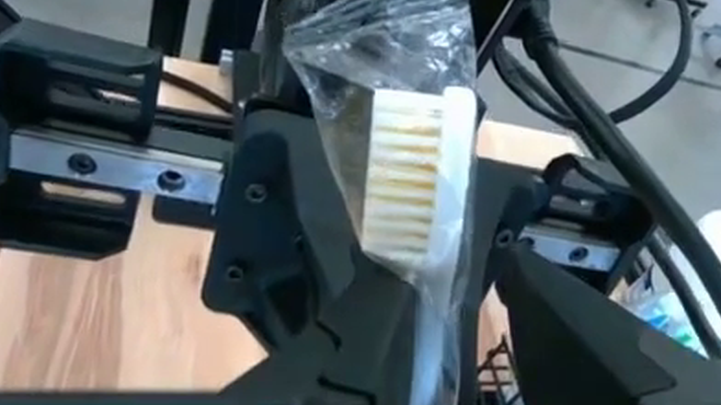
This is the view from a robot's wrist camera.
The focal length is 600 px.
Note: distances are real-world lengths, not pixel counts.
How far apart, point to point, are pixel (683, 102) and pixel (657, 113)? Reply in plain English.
Pixel (683, 102) and pixel (657, 113) are 364 mm apart.
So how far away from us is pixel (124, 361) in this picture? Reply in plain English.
From where the picture was taken, pixel (124, 361) is about 408 mm away.
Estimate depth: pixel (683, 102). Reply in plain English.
The distance from the camera to pixel (683, 102) is 3350 mm.
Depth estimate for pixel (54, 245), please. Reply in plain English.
Along the camera's viewing axis, pixel (54, 245) is 159 mm out.
